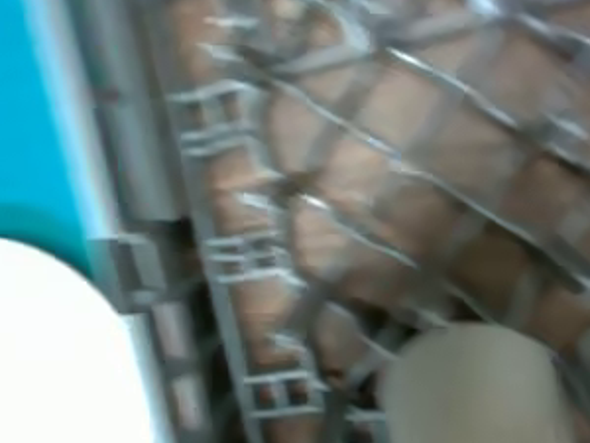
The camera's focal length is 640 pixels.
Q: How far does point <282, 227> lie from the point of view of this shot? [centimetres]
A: 31.1
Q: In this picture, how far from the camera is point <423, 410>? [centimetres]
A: 24.6
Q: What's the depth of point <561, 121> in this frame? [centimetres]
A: 29.1
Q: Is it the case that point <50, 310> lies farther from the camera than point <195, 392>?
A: Yes.
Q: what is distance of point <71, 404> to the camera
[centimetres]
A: 34.9
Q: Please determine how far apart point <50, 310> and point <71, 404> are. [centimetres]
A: 5.6
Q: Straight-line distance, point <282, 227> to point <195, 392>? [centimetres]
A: 9.1
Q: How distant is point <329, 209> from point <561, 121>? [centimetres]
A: 10.7
